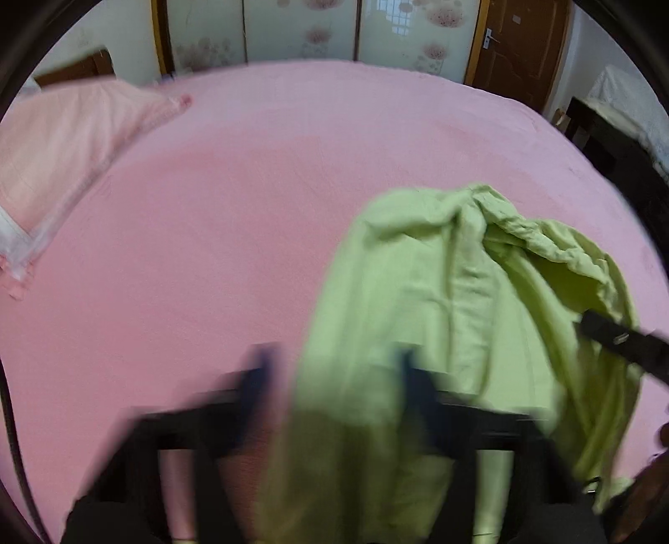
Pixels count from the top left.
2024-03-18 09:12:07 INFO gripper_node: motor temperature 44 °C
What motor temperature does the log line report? 44 °C
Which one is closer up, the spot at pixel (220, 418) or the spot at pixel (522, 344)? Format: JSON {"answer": "spot at pixel (220, 418)"}
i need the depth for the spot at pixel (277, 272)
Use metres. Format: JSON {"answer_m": 0.170}
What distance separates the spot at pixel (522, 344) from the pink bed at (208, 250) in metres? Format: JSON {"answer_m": 0.226}
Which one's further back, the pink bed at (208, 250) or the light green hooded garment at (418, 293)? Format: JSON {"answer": "pink bed"}
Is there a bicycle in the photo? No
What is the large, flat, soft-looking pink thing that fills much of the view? A bed with a pink cover
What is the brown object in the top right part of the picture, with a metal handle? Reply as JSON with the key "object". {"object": "door"}
